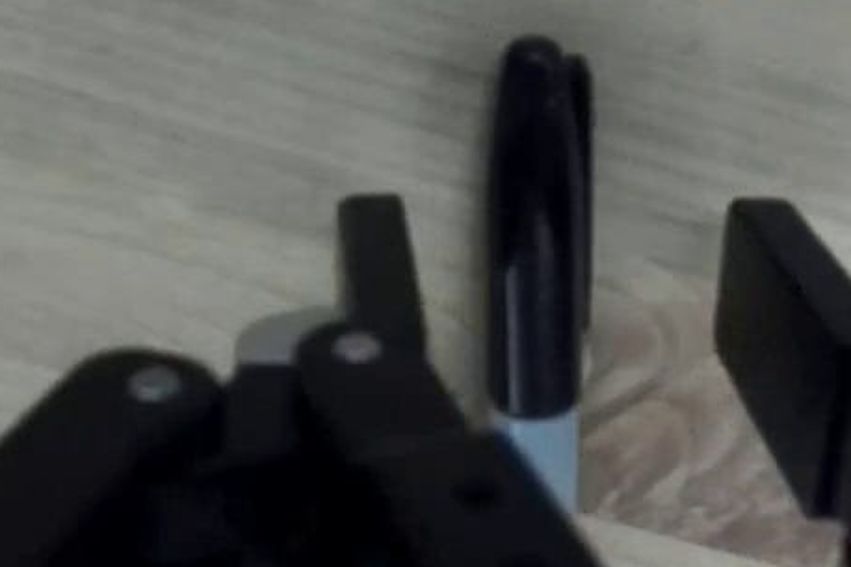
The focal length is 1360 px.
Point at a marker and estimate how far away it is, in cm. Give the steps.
Location: (534, 259)
Endpoints: (485, 271), (589, 274)
Apparent span = √((589 − 485)² + (274 − 271)²) = 104 px
Actual span ≈ 1.3 cm
Distance = focal length × actual span / apparent span = 1360 × 1.3 / 104 = 17.0 cm
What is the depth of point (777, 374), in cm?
14.8
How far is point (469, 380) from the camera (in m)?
0.19
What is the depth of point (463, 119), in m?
0.18
